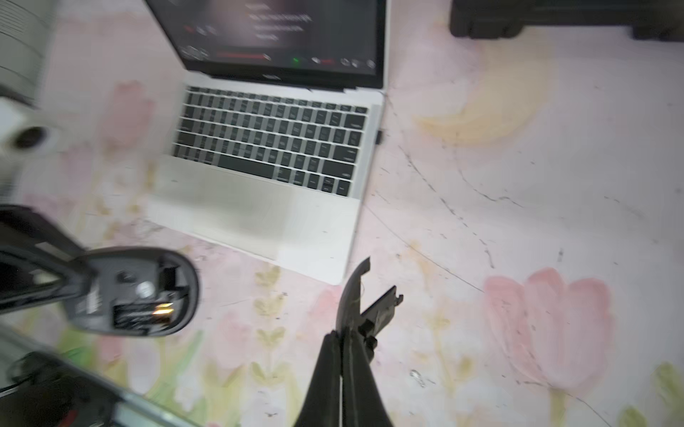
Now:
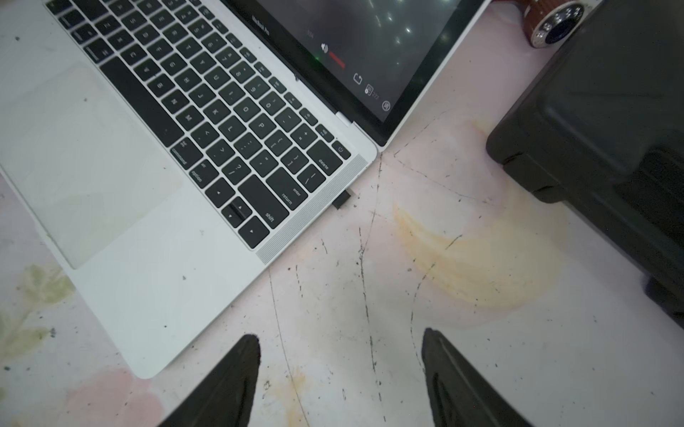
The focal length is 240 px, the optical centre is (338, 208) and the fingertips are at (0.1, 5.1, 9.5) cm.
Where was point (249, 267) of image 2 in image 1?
[352, 206]
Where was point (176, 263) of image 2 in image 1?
[317, 228]
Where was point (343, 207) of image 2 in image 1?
[382, 141]
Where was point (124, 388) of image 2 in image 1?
[331, 297]
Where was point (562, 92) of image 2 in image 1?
out of view
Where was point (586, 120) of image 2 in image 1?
out of view
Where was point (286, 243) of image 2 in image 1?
[363, 182]
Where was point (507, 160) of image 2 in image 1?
[469, 30]
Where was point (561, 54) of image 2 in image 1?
out of view
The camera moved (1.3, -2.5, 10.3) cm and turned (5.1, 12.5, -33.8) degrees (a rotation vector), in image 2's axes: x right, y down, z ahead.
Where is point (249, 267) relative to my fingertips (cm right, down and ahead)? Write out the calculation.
In image 1: (352, 206)
Lens distortion: small, but non-square pixels can throw off triangulation
Depth ≈ 16.4 cm
Right of the camera ≈ -6.1 cm
Down from the camera ≈ 3.7 cm
Offset = (right, down, depth) − fingertips = (-6.1, 3.7, 16.4) − (0.1, 5.1, 9.5) = (-6.2, -1.4, 6.9) cm
Between the fingers? no
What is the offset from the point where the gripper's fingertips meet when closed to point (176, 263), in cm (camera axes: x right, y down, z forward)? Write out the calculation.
In image 1: (317, 228)
Lens distortion: small
Without the rotation = (317, 228) rotated by (-5.1, -12.5, 33.8) degrees = (250, 218)
Disparity in x = 250 − 176 = 74 px
Pixels from centre = 250 − 338 = -88 px
Depth = (focal length × move right − pixels from centre × move ahead) ÷ disparity = (240 × 1.3 − (-88) × 10.3) ÷ 74 = (312 − (-906.4)) ÷ 74 = 1218.4 ÷ 74 = 16.5 cm
Right of the camera ≈ -11.2 cm
Down from the camera ≈ 3.5 cm
Offset = (right, down, depth) − fingertips = (-11.2, 3.5, 16.5) − (0.1, 5.1, 9.5) = (-11.3, -1.6, 7.0) cm
Between the fingers? no
